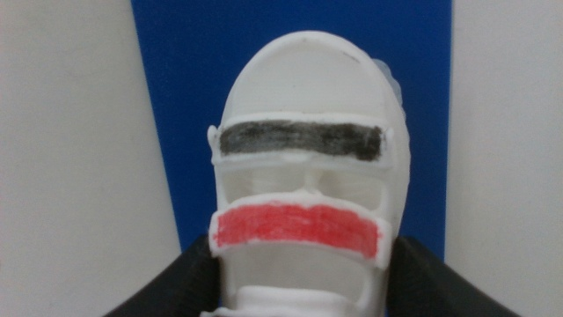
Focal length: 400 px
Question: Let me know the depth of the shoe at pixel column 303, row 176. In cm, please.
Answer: I'd estimate 9.2 cm.

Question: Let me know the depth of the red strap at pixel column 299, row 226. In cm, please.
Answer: I'd estimate 8.9 cm.

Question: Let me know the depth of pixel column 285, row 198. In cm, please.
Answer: I'd estimate 9.1 cm.

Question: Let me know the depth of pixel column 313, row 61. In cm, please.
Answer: I'd estimate 9.9 cm.

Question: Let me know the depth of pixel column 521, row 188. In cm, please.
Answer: I'd estimate 14.9 cm.

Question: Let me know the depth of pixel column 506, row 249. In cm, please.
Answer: I'd estimate 15.7 cm.

